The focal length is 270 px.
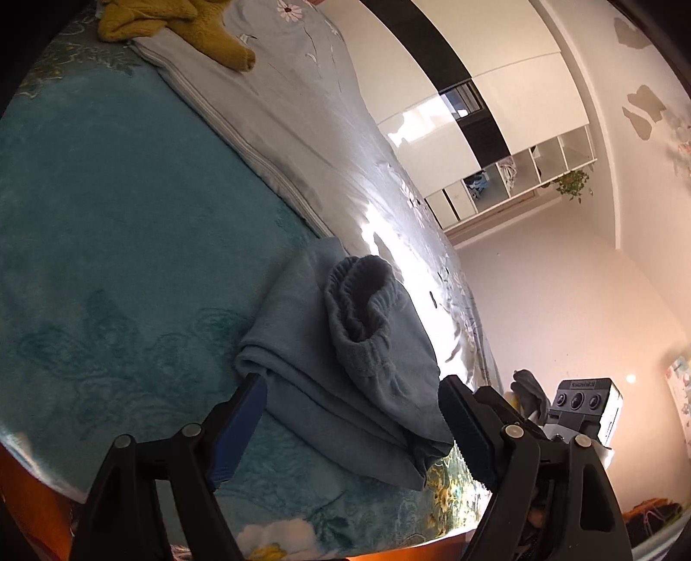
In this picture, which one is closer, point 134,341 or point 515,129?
point 134,341

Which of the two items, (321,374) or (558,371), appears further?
(558,371)

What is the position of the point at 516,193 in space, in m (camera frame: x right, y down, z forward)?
(1.404, -0.930, 1.780)

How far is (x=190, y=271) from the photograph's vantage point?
15.2 centimetres

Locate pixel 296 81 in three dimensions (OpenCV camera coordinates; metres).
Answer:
(-0.141, -0.585, 0.505)

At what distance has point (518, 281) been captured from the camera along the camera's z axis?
8.384 ft

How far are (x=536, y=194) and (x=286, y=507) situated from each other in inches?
166.01

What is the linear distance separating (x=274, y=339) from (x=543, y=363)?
2482mm

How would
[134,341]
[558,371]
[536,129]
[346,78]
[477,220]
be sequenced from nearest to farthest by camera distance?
[134,341] < [346,78] < [536,129] < [558,371] < [477,220]

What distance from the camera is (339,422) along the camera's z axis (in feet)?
0.61

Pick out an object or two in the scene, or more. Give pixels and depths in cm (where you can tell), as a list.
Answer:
- teal bedspread (108,259)
- blue knit sweater (341,345): 16.7 cm
- olive garment (173,26)
- white wardrobe (496,142): 147.7 cm

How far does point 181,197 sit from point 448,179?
6.621 feet

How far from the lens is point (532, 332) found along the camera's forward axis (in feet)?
6.88

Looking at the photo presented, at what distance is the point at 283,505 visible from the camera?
13.7 cm

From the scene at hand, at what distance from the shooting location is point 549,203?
2.80m

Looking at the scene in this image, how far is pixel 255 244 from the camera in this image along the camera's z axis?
0.708 feet

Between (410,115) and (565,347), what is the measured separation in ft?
7.46

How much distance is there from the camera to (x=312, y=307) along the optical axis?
0.648 ft
